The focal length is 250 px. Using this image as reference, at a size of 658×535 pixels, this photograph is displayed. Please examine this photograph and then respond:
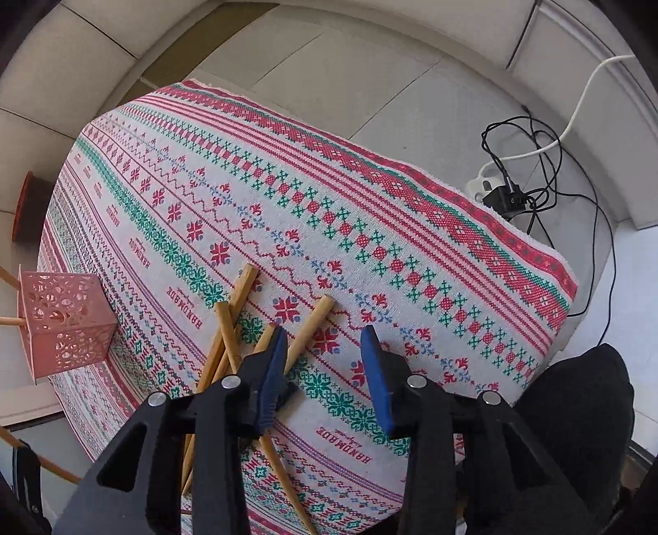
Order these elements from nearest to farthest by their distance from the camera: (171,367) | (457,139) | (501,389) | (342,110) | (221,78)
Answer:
(501,389) < (171,367) < (457,139) < (342,110) < (221,78)

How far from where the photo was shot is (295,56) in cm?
44.7

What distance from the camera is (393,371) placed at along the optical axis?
0.260 feet

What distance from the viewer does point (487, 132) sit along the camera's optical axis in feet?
1.162

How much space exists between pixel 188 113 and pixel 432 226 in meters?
0.219

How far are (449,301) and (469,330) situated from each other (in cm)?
2.1

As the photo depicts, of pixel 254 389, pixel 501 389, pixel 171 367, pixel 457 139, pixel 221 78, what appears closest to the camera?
pixel 254 389

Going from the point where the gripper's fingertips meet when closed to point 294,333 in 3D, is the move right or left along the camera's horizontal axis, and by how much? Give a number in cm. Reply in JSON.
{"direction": "left", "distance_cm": 1.8}

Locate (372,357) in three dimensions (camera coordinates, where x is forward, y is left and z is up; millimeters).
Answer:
(92, -18, -33)

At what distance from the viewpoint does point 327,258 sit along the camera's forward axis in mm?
139

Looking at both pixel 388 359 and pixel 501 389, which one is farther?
pixel 501 389

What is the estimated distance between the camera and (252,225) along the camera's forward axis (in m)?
0.150

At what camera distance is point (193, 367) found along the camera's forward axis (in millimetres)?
157

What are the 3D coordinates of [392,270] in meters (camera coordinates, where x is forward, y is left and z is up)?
(0.131, -0.035, 0.001)

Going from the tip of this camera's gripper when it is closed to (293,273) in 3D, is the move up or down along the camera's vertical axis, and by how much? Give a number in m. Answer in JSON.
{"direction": "up", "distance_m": 0.036}

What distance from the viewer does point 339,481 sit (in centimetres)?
13.1

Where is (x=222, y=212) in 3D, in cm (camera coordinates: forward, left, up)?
(15.5, 6.8, 3.9)

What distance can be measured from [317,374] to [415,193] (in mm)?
121

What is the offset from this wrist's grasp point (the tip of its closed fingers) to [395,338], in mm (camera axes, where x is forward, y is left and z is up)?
(0, -37, 1)

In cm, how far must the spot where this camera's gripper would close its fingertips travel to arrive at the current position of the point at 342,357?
1.5

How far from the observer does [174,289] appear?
0.162 m

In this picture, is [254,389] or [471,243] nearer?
[254,389]

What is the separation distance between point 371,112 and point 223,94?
311 mm

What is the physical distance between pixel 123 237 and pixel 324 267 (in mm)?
195

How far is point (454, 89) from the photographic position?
1.217 ft

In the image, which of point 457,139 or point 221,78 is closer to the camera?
point 457,139

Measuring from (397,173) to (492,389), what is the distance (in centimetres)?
14.6
